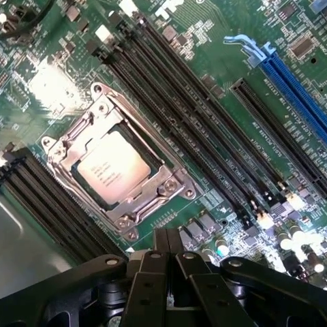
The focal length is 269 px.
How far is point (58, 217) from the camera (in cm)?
21.1
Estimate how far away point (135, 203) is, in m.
0.19
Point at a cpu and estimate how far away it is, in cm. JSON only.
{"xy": [111, 169], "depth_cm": 18.6}
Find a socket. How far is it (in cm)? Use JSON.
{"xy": [67, 150], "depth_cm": 19.2}
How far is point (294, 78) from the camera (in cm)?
14.6
